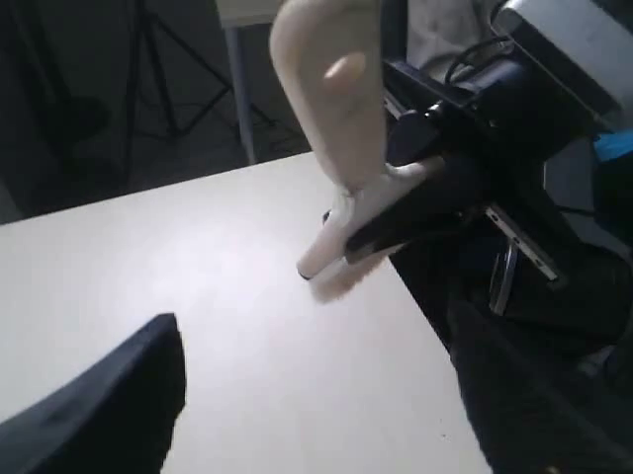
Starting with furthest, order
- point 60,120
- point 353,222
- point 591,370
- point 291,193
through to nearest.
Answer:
point 60,120 > point 291,193 > point 591,370 > point 353,222

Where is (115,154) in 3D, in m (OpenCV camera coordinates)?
(-0.808, -0.245, 1.987)

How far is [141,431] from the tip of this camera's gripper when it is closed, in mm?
44

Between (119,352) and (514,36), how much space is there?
0.717 ft

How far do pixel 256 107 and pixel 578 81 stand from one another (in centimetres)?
209.1

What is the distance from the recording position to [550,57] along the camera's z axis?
8.65 inches

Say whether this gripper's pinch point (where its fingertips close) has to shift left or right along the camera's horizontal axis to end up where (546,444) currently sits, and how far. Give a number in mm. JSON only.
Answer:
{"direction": "right", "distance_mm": 35}

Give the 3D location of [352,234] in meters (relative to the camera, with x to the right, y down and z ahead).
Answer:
(0.016, 0.008, 0.201)

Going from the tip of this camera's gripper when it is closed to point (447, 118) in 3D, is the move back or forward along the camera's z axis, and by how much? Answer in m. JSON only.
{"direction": "forward", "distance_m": 0.105}

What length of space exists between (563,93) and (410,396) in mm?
336

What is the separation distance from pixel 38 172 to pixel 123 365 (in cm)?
210.8

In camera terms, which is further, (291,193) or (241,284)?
(291,193)

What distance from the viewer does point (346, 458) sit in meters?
0.43

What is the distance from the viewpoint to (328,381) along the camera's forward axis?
483 millimetres

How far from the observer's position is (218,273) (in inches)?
23.39

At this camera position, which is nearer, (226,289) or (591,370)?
(591,370)

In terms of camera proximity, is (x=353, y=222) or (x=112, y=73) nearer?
(x=353, y=222)

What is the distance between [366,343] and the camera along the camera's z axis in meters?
0.51

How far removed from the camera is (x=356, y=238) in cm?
20.2

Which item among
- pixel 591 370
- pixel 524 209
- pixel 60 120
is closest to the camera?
pixel 524 209

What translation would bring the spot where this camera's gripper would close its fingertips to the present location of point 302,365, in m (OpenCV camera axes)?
(-0.014, 0.122, 0.378)

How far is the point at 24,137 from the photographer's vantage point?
1.85m

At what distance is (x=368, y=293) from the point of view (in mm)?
559

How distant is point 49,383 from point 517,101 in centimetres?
50.4

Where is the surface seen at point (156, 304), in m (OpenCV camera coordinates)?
(-0.182, 0.104, 0.564)

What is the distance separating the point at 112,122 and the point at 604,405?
2.32 meters

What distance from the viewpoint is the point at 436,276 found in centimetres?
57.1
